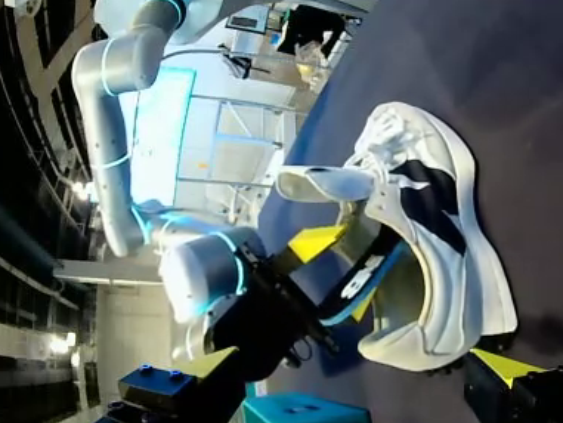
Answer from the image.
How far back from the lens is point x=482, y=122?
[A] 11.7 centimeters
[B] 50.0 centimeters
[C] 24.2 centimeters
[C]
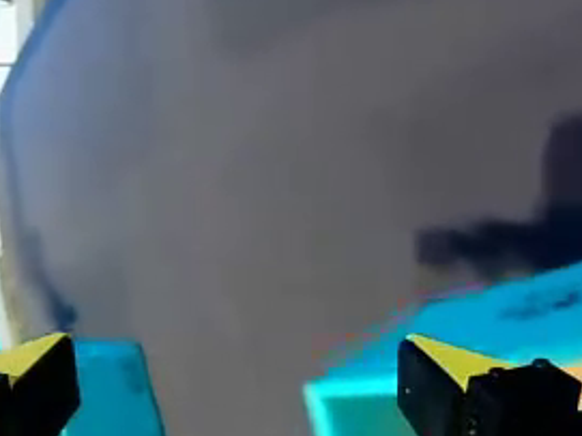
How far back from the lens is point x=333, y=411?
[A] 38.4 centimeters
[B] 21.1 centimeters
[B]
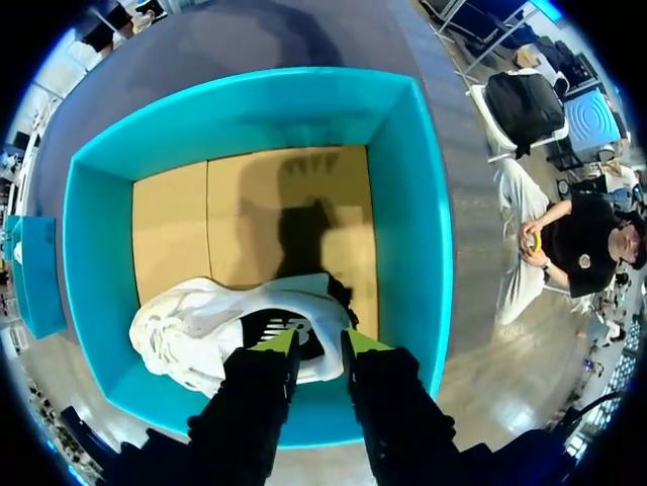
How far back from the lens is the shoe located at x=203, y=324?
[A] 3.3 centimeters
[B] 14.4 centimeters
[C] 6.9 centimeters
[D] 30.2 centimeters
[B]
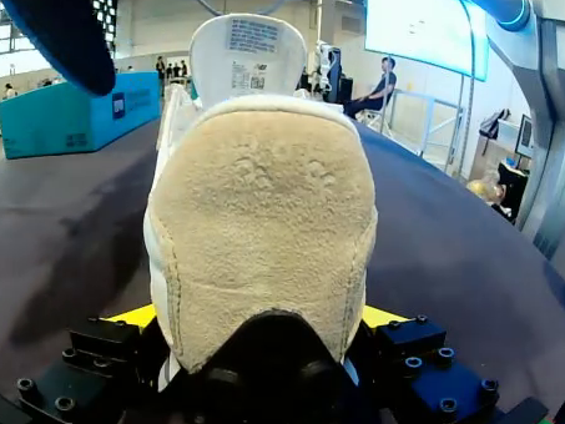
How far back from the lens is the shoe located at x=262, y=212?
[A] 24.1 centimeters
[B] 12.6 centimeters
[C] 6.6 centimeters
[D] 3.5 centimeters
[C]
